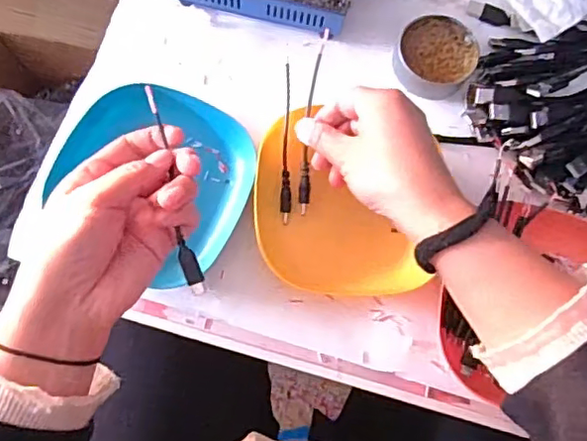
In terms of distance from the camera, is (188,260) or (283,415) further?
(283,415)

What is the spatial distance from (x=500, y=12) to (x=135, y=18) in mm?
315

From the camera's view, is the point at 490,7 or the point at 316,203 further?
the point at 490,7

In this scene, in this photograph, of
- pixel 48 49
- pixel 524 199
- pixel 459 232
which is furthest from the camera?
pixel 48 49

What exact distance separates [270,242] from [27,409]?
7.79 inches

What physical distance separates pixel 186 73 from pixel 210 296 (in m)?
0.18

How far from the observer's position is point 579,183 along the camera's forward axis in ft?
1.42

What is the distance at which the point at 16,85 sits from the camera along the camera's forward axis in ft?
2.56

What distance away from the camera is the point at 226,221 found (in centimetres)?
41.8

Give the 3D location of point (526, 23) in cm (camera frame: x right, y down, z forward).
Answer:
(19.2, -16.4, 46.2)

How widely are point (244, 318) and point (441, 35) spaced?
0.28 m

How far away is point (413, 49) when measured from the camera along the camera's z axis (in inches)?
18.18

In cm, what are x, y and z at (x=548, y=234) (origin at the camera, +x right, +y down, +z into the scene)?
(19.0, 0.8, 43.8)

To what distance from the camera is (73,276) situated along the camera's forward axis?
301mm

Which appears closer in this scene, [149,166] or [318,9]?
[149,166]

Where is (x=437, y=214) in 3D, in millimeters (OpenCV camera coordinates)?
(80, -4, 326)

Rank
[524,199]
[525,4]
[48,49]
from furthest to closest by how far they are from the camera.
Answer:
1. [48,49]
2. [525,4]
3. [524,199]

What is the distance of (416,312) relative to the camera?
42.6cm

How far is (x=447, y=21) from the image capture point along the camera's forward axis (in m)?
0.46

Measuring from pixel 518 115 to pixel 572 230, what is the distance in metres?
0.09

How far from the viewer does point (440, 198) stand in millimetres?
331

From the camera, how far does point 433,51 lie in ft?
1.51

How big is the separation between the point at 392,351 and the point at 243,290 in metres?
0.12
